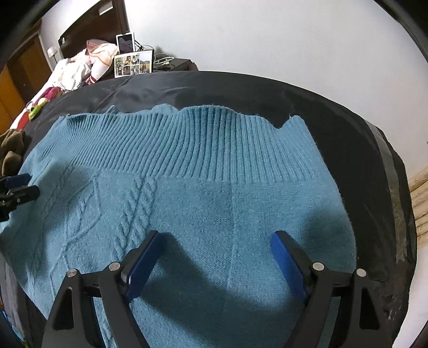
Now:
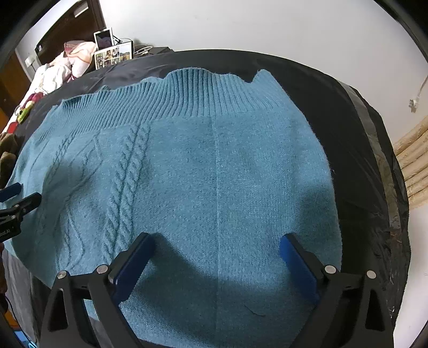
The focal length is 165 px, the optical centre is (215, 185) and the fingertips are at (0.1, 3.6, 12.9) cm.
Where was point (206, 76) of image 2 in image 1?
[230, 118]
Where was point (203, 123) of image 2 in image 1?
[221, 192]
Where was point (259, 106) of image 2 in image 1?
[290, 177]
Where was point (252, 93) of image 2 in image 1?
[282, 152]
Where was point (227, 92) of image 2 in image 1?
[253, 144]
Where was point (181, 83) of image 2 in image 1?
[198, 124]
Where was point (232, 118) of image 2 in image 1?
[256, 191]
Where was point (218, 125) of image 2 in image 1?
[239, 199]
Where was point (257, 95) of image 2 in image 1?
[288, 156]
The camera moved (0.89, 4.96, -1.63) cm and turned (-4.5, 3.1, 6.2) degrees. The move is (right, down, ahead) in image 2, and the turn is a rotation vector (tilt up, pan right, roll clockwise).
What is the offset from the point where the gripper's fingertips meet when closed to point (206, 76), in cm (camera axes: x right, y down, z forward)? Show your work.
Match in image 1: (230, 118)
Lens distortion: too large to triangulate
Depth by eye ≈ 17.6 cm
Right of the camera ≈ -1.1 cm
Down from the camera ≈ -13.8 cm
From the fingertips = (right, down, depth) - fingertips = (-1.1, -13.8, 17.6) - (0.1, 3.6, 12.9) = (-1.2, -17.4, 4.7) cm
Between the fingers? no
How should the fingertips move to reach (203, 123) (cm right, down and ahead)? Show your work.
Match in image 1: (221, 192)
Lens distortion: too large to triangulate
Depth by eye ≈ 15.5 cm
Right of the camera ≈ -1.2 cm
Down from the camera ≈ -6.2 cm
From the fingertips = (right, down, depth) - fingertips = (-1.2, -6.2, 15.5) - (0.1, 3.6, 12.9) = (-1.3, -9.8, 2.6) cm
Between the fingers? no
